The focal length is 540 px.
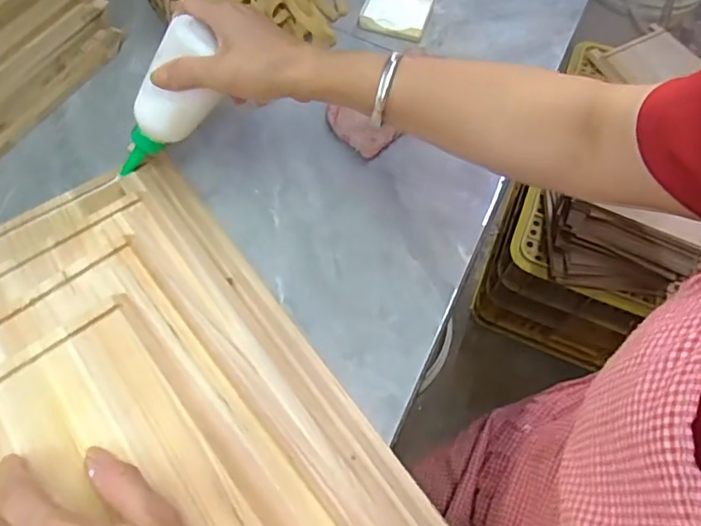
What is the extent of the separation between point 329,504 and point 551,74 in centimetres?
32.9

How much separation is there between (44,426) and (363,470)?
209 millimetres

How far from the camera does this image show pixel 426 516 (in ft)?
1.306

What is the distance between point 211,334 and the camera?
0.412 metres

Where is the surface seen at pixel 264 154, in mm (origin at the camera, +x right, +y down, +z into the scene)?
(-85, -109, 536)

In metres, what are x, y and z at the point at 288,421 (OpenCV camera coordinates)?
(-0.042, 0.109, 0.393)

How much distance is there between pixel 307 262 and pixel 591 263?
53.3 centimetres

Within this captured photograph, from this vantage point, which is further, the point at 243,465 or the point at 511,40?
the point at 511,40

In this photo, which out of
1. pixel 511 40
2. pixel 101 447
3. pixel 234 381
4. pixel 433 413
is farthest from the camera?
pixel 433 413

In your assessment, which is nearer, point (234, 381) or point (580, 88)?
point (580, 88)

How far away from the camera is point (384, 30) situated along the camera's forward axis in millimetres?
590

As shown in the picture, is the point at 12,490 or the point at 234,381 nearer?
the point at 12,490

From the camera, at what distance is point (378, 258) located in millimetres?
487

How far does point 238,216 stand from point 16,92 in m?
0.235

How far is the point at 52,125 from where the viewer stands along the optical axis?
54.1 cm

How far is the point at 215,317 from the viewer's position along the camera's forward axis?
0.423 meters

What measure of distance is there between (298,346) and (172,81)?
0.229 m

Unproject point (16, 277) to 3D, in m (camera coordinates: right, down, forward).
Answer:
(-0.257, 0.010, 0.437)

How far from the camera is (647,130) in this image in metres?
0.293

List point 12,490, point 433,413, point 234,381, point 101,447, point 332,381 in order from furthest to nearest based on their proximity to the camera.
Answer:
point 433,413 > point 332,381 > point 234,381 > point 101,447 > point 12,490

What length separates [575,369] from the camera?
3.669ft

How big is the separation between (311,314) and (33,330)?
202 mm

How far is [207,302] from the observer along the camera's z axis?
1.407ft
